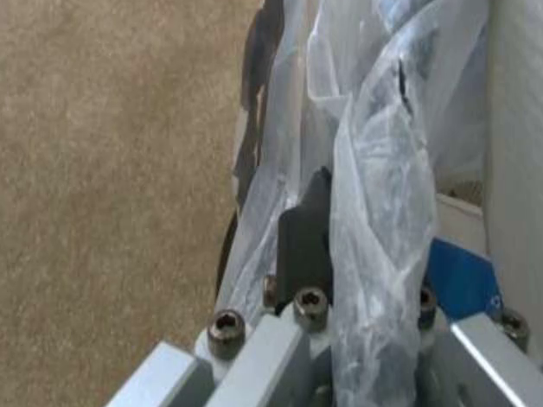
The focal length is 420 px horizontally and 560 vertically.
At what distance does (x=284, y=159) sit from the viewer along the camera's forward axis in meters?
0.17

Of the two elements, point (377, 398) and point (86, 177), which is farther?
point (86, 177)

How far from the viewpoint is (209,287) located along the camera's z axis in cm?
38.9

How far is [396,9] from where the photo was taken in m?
0.12

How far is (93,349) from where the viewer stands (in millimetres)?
346

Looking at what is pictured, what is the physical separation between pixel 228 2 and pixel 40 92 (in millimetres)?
240

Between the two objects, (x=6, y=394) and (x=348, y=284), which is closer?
(x=348, y=284)

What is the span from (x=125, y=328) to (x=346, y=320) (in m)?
0.30

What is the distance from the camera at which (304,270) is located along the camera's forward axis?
11.4 centimetres

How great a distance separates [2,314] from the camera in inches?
13.42

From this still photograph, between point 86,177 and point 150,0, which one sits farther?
point 150,0

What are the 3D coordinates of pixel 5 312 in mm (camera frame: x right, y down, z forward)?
(-208, 64, 342)

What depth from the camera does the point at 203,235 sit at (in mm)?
409

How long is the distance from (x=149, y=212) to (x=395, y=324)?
34.5 centimetres

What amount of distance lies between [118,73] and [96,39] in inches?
1.67

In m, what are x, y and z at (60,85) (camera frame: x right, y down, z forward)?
(-0.212, -0.089, 0.438)

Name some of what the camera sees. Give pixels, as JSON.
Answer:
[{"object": "crinkly plastic liner", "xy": [380, 234]}]

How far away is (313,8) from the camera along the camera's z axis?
6.48 inches
